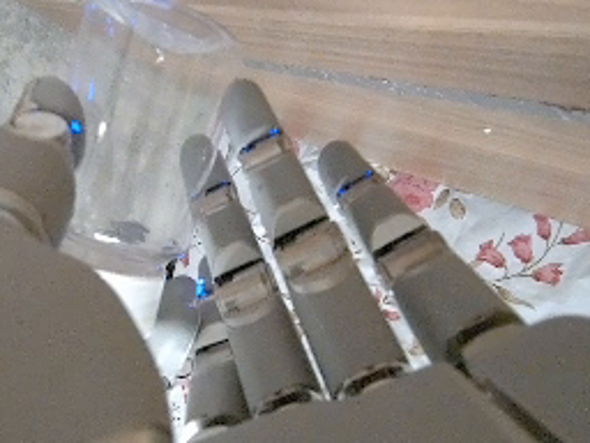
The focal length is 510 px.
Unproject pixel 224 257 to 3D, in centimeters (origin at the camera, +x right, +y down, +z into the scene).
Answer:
(-1.9, 0.9, 13.1)

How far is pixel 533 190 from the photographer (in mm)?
449

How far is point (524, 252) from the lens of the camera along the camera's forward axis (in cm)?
54.1

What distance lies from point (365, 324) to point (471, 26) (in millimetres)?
162

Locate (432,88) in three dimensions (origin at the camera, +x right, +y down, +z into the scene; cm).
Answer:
(7.3, -6.7, 32.6)

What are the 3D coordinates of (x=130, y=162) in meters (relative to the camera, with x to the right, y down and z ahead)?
(-0.042, -0.014, 0.127)

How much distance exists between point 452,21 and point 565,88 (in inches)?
2.31

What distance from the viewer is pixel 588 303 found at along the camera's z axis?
1.641 feet

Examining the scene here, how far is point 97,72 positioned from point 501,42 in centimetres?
17.7

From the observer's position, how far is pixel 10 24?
0.648 meters

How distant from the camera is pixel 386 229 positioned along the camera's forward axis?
120 millimetres

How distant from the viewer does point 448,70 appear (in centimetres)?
29.1

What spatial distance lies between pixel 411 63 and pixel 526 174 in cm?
15.6

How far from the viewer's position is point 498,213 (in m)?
0.561

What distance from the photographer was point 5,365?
0.045 m

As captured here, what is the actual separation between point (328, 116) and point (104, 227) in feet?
1.288

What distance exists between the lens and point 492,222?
0.565 m
